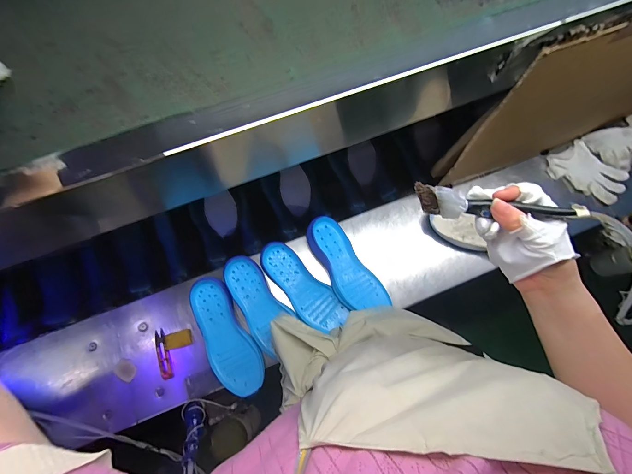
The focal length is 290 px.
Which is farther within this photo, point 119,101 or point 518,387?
point 119,101

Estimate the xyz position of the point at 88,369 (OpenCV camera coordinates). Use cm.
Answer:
(-46.9, 27.2, 60.5)

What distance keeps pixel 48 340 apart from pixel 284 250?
1.726 feet

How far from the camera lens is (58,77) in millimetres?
305

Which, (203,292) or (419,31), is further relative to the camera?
(203,292)

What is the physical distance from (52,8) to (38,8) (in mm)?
17

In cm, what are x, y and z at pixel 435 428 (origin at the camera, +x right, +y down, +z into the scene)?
(8.9, 14.2, 21.8)

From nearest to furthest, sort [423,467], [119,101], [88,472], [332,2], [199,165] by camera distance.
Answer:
[88,472] → [423,467] → [119,101] → [332,2] → [199,165]

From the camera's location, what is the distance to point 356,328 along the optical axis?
1.586 ft

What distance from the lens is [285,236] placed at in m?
0.740

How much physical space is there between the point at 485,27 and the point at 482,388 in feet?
1.239

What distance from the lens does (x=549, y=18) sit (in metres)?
0.325

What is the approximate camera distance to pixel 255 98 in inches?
11.70

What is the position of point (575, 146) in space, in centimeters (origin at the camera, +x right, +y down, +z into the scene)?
(67.5, -23.6, 76.6)

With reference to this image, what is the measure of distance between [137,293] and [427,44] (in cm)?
75.5

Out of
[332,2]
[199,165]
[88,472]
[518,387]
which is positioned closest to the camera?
[88,472]

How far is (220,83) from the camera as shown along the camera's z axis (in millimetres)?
307

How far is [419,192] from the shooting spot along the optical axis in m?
0.303

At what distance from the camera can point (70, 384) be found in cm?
58.9

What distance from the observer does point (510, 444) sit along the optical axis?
0.202 meters

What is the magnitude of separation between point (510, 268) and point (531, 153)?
27.29 inches

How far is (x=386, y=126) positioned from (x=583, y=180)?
1.690 ft

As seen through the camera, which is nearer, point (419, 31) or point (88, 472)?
point (88, 472)
